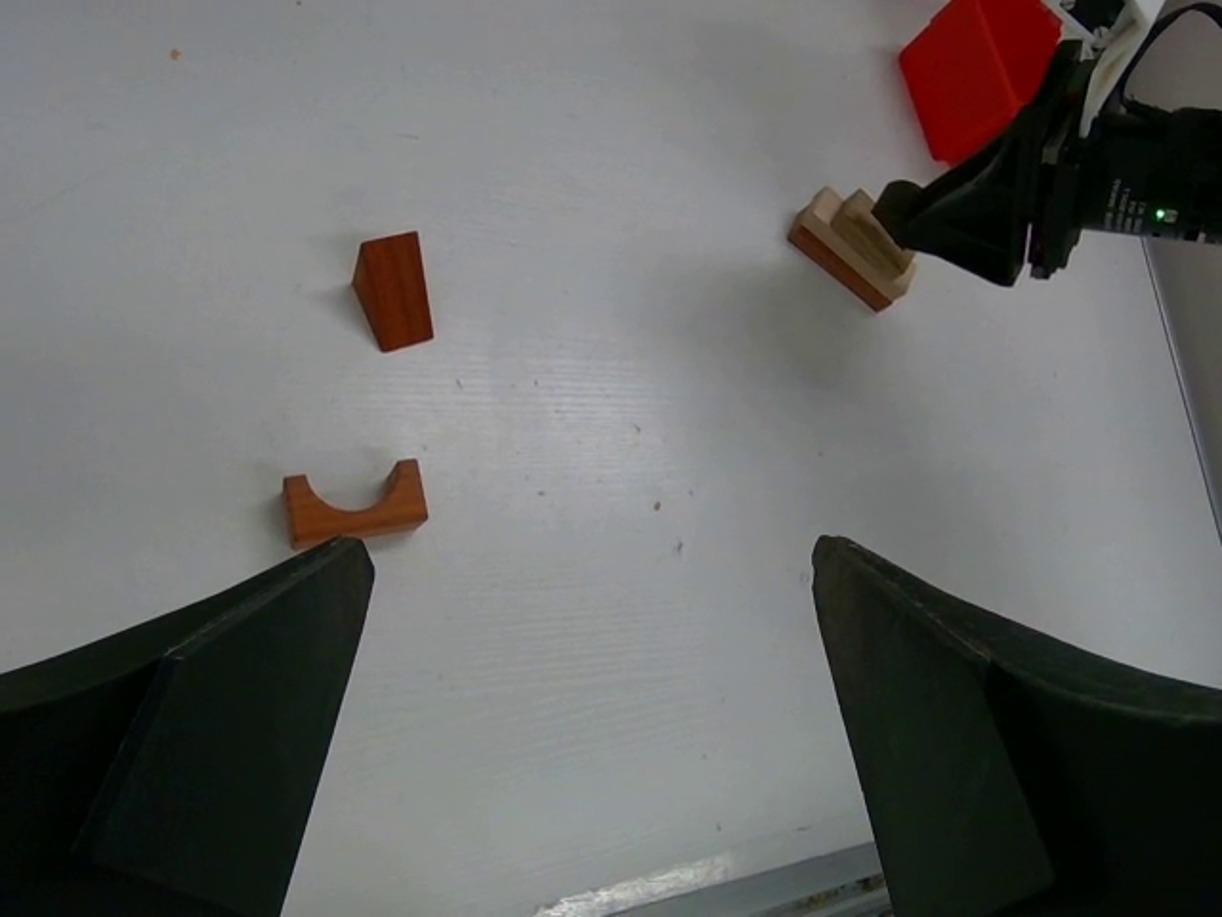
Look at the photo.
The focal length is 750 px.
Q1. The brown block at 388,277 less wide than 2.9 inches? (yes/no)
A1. Yes

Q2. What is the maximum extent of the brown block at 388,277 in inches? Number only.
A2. 2.2

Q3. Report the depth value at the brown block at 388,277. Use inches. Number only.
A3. 14.4

